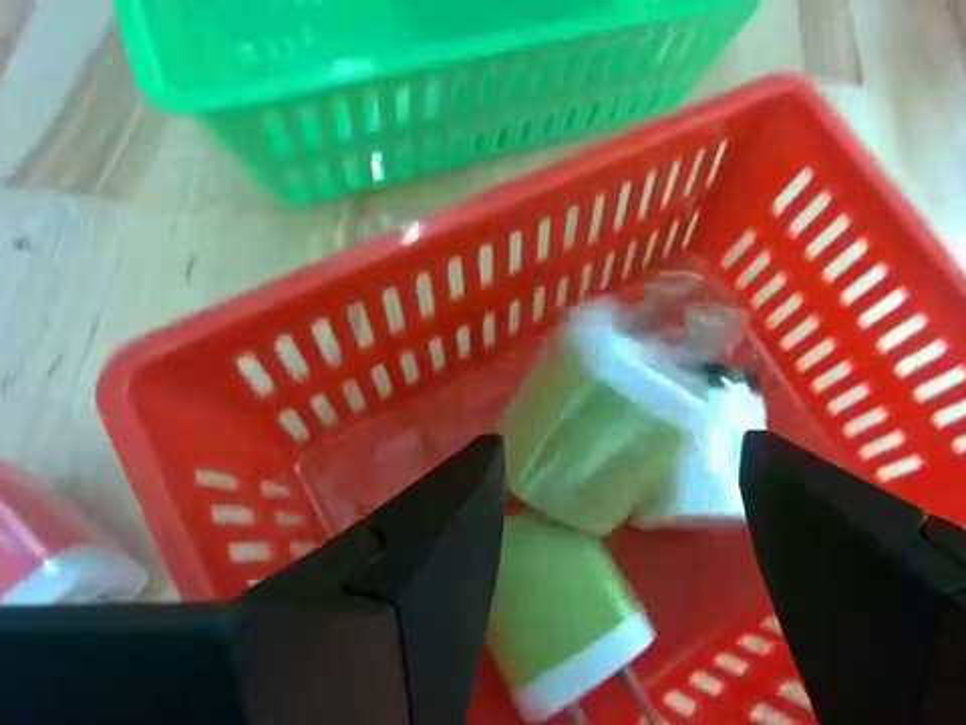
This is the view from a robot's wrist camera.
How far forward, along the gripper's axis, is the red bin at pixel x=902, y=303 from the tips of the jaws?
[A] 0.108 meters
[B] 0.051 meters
B
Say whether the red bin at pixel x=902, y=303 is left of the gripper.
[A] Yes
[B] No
B
